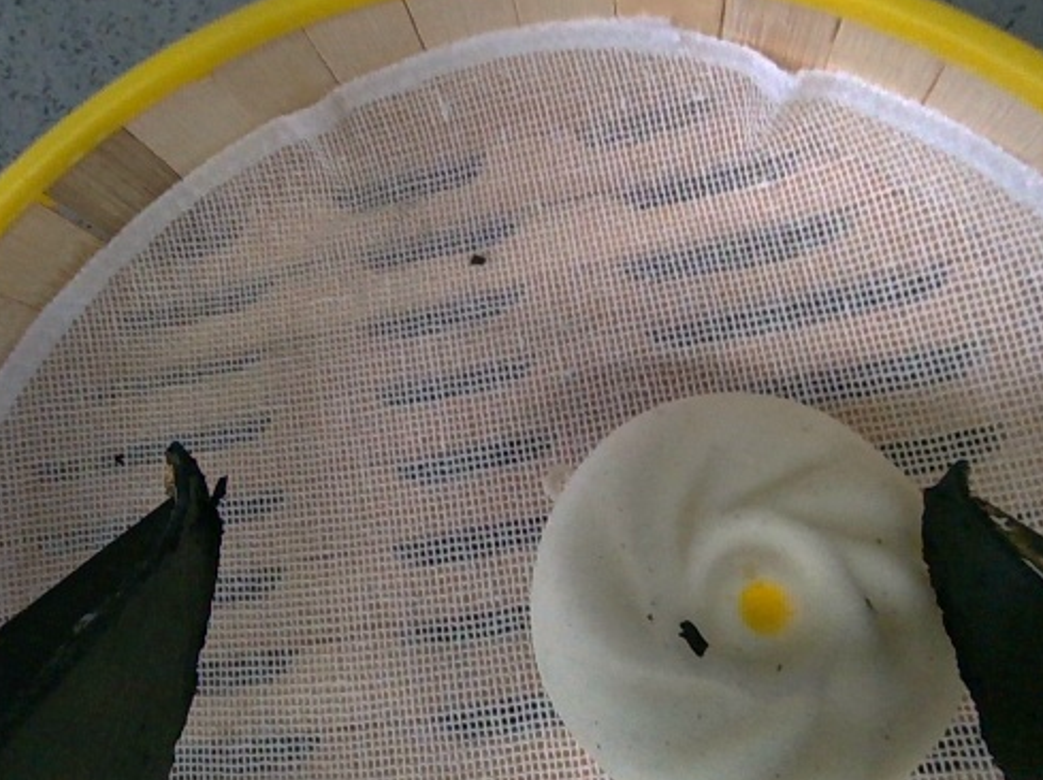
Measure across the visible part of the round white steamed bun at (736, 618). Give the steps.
Physical span ≈ 4.7 cm
Endpoints: (538, 660), (926, 579)
Span in the image = √((926 − 538)² + (660 − 579)²) = 396 px
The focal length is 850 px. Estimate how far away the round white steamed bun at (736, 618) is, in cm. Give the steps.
Distance from the camera = focal length × physical span / span in the image = 850 × 4.7 / 396 = 10.1 cm
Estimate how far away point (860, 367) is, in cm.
13.7
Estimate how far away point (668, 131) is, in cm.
15.0
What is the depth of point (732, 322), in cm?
14.3
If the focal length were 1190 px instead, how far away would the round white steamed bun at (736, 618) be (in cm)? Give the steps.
Distance from the camera = focal length × physical span / span in the image = 1190 × 4.7 / 396 = 14.1 cm
